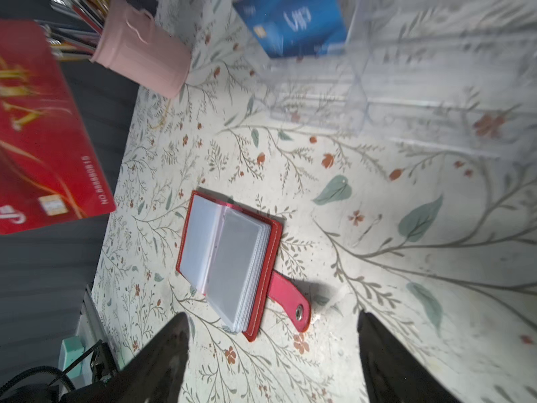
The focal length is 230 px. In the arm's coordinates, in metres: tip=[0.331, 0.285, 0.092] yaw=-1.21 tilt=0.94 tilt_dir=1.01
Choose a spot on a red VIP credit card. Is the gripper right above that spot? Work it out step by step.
Red VIP credit card: at (35, 179)
Where the gripper would land: (353, 300)
Gap right in the picture ≈ -0.160 m
Gap up in the picture ≈ 0.073 m
Picture right, in the arm's axes = (cos(yaw), sin(yaw)) = (cos(-1.21), sin(-1.21)) = (0.353, -0.936)
Picture up, in the arm's axes = (-sin(yaw), cos(yaw)) = (0.936, 0.353)
Move = gap right * picture right + gap up * picture up = -0.160 * (0.353, -0.936) + 0.073 * (0.936, 0.353) = (0.012, 0.176) m
New position = tip + move = (0.331, 0.285) + (0.012, 0.176) = (0.343, 0.461) m
Distance to move = sqrt(0.012^2 + 0.176^2) = 0.176 m
Lined up (within 0.02 m)? 0.176 >= 0.02, so no
